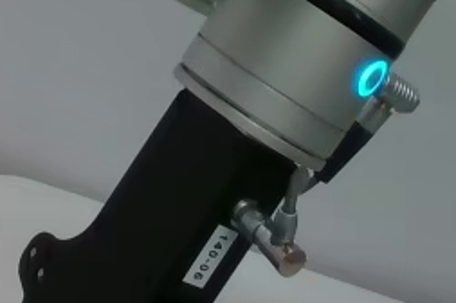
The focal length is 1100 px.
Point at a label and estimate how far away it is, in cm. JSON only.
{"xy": [209, 257], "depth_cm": 37.2}
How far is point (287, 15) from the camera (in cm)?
35.4
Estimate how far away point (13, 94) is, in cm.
87.0
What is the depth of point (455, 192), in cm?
78.9
